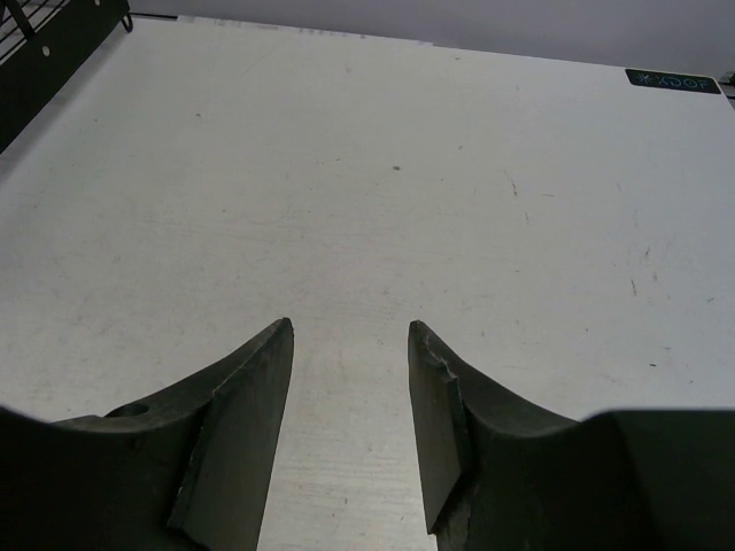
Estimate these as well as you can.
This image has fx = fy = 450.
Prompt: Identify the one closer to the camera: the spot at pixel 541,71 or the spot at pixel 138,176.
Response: spot at pixel 138,176

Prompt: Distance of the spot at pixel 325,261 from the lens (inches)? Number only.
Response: 14.3

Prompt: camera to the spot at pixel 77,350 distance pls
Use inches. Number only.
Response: 12.2

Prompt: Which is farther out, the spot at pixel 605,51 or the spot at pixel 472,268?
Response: spot at pixel 605,51

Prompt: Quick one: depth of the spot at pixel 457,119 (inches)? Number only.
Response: 18.6

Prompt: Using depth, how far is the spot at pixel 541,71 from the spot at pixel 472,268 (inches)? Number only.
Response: 12.3

